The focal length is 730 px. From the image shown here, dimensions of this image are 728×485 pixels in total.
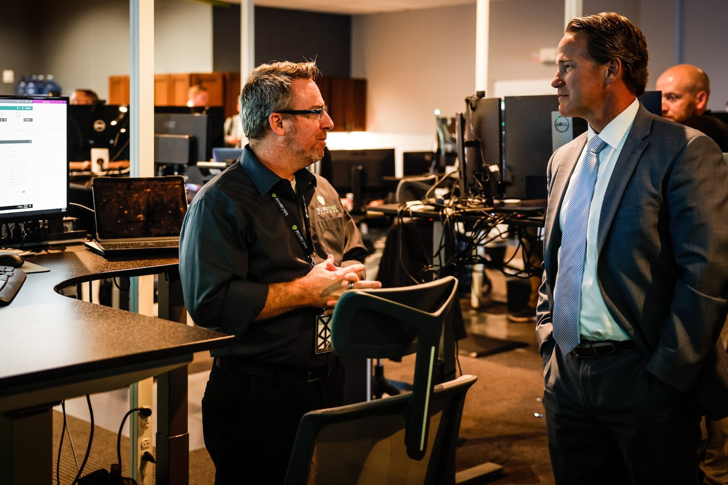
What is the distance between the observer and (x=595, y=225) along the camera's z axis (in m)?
1.65

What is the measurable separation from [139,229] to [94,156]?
2.57 meters

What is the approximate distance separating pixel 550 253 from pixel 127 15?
31.9 ft

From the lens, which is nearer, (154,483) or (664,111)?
(154,483)

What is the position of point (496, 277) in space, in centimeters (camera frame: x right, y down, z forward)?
(131, 34, 723)

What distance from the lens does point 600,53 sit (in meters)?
1.65

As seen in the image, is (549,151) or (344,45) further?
(344,45)

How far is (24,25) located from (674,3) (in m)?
8.86

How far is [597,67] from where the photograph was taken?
166cm

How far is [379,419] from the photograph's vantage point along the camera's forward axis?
121 centimetres

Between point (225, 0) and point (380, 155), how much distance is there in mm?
4397

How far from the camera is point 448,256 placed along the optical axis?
348cm

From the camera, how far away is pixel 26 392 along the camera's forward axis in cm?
116

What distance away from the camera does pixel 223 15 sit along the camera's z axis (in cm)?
920

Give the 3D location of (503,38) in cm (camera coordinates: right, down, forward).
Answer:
(171, -249, 896)

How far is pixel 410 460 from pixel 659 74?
7324 millimetres

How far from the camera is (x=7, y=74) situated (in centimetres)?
1043

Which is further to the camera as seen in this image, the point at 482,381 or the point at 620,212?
the point at 482,381

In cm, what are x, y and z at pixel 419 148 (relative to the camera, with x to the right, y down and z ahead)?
(75, -128, 995)

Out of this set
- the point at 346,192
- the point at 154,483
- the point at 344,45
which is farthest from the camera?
the point at 344,45

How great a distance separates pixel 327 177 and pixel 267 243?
3308 millimetres

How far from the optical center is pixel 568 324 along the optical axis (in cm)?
166

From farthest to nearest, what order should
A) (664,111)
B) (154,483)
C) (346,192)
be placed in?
(346,192)
(664,111)
(154,483)
